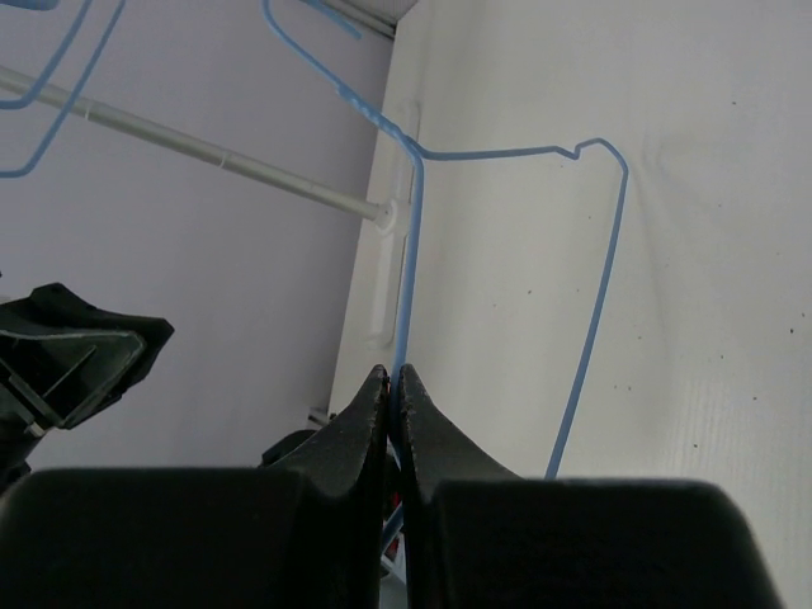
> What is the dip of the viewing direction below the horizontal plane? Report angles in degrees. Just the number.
30
